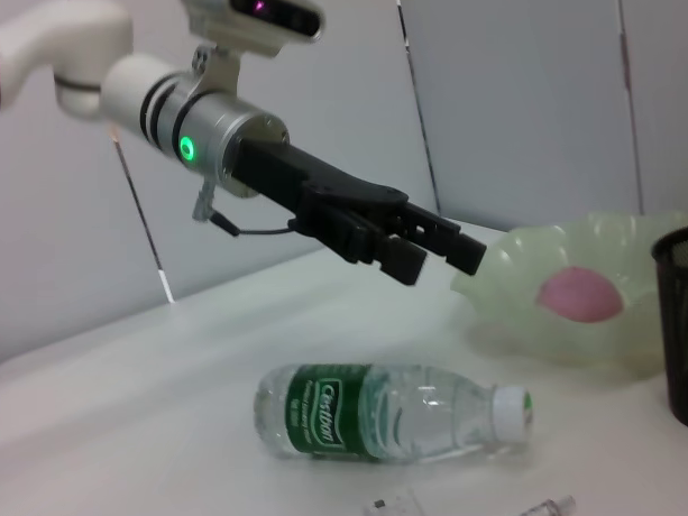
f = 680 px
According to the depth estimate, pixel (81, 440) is 22.4 in from the camera.
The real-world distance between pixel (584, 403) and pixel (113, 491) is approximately 12.9 in.
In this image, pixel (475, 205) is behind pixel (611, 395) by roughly 18.1 in.
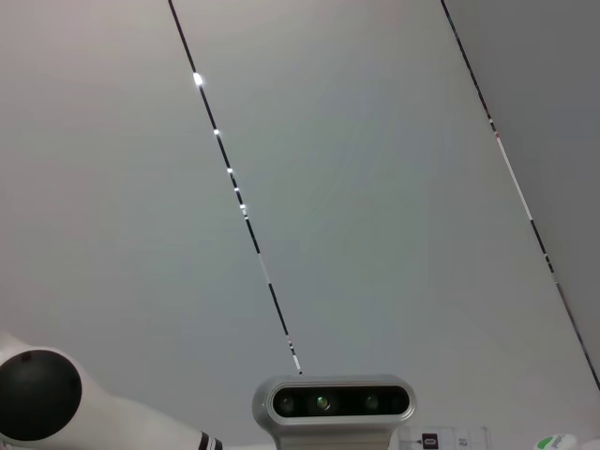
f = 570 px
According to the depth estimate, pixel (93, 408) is 18.1 in from the camera.
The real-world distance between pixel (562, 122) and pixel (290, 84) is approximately 14.8 in.
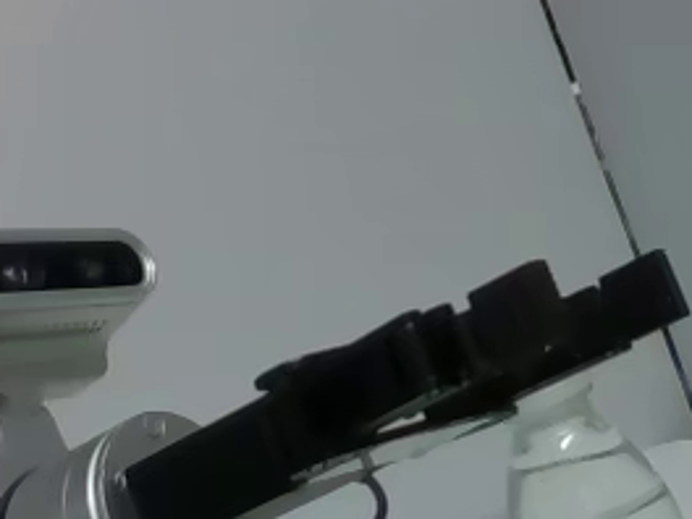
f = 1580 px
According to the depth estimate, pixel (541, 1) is 38.0 in from the camera.
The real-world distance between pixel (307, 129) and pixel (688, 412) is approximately 12.2 in.
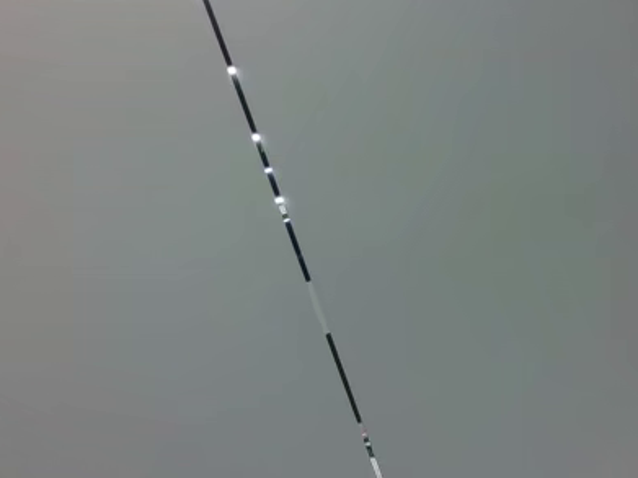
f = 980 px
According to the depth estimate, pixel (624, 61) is 32.9 in from the camera.
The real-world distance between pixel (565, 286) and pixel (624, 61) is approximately 7.9 in.
